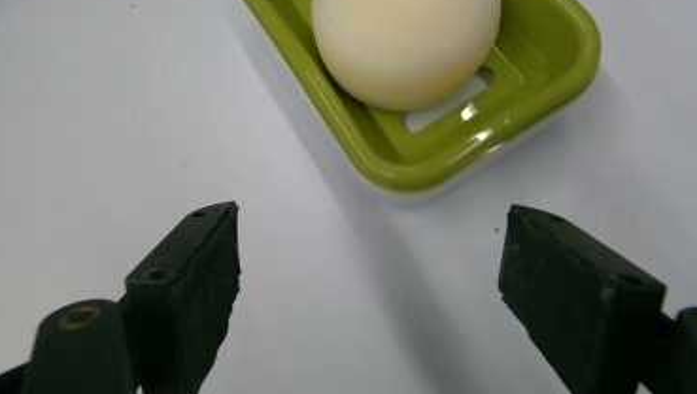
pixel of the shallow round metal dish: not found
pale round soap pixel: column 407, row 32
